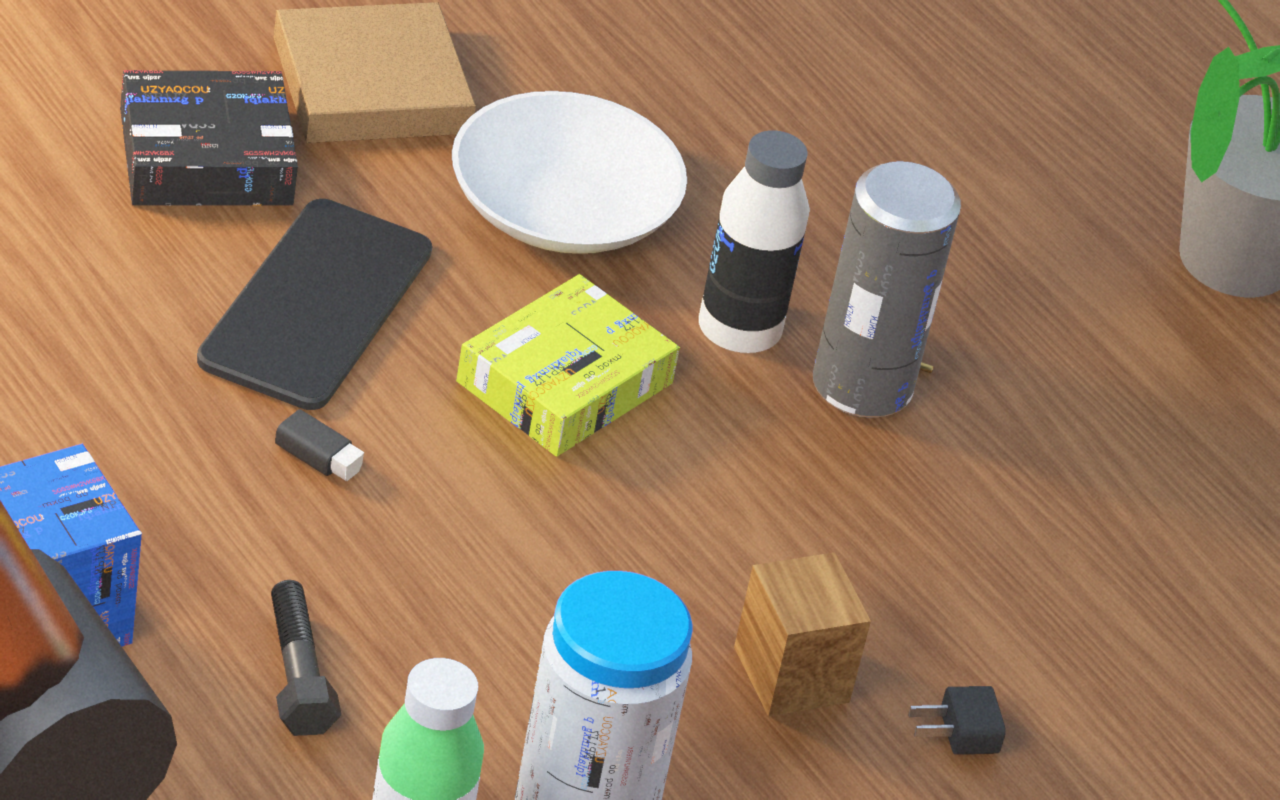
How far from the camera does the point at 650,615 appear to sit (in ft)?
5.920

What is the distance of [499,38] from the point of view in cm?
230.7

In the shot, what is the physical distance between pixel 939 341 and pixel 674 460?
181 mm

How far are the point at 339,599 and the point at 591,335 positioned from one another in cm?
21.5

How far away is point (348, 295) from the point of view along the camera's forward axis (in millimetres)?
2118

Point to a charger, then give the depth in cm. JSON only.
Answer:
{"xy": [965, 720], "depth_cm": 194.4}

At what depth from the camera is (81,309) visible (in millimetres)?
2093

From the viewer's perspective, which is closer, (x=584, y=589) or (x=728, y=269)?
(x=584, y=589)

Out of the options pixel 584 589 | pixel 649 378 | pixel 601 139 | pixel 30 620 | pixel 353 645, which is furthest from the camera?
pixel 601 139

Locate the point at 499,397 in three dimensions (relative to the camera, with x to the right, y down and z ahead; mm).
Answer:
(-71, -1, 2074)

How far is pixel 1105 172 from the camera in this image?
229.6cm

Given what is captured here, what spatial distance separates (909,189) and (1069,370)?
0.178 metres

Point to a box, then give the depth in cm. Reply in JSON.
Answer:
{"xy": [567, 364], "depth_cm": 207.5}

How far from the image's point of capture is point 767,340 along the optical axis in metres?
2.141

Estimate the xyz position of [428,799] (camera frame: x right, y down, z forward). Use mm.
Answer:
(-91, 172, 1779)

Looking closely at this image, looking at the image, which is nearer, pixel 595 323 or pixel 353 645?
pixel 353 645

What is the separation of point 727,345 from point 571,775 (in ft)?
1.236

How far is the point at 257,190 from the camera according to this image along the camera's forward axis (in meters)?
2.164

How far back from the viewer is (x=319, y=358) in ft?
6.823
